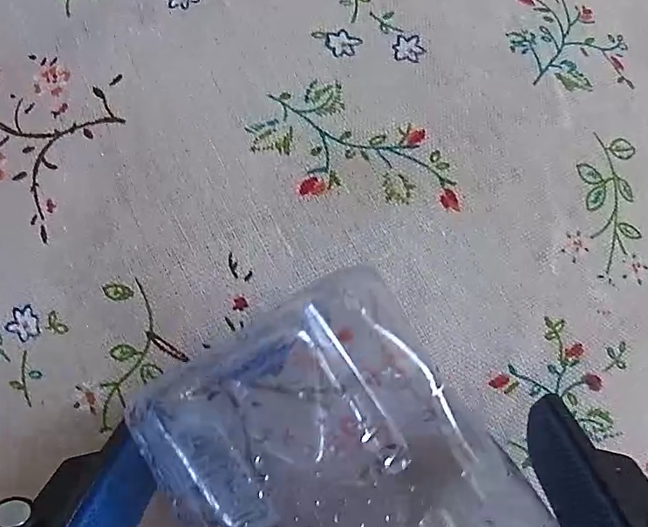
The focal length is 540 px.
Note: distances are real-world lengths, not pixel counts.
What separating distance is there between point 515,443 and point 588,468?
0.045 meters

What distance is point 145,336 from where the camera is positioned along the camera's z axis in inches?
4.80

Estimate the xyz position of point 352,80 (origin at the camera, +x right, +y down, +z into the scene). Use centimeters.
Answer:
(0.7, -4.8, 13.7)

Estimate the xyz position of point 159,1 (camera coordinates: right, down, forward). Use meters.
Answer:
(-0.048, -0.074, 0.136)

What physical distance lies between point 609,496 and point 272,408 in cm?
7.4

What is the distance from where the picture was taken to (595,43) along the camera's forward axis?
0.488ft

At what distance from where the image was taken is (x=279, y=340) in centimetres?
12.0

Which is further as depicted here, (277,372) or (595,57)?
(595,57)

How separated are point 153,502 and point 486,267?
0.101 meters

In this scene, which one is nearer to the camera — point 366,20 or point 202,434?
point 202,434

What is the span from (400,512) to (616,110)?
0.132 meters

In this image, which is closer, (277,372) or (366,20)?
(277,372)

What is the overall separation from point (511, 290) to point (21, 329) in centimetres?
12.5

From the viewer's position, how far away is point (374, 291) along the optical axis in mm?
128

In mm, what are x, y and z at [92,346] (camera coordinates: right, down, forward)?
(-56, 20, 120)

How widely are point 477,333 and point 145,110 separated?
0.102 meters

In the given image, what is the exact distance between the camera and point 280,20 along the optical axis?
0.453 ft

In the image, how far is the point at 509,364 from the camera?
5.08 inches

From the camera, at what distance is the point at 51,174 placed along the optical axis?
125 millimetres

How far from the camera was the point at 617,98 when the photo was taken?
14.6cm

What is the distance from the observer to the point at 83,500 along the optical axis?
3.04 inches
